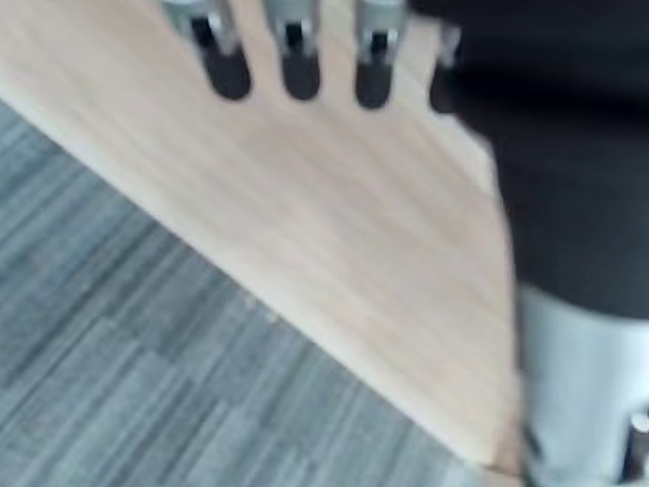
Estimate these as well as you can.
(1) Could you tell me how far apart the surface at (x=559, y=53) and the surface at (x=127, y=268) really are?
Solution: around 59.9 centimetres
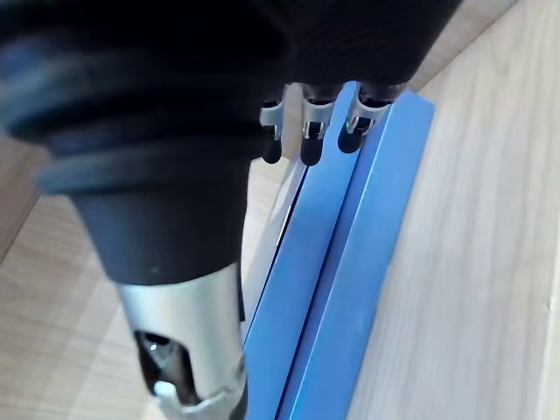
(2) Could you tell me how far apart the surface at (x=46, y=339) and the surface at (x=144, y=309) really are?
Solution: around 35.2 centimetres
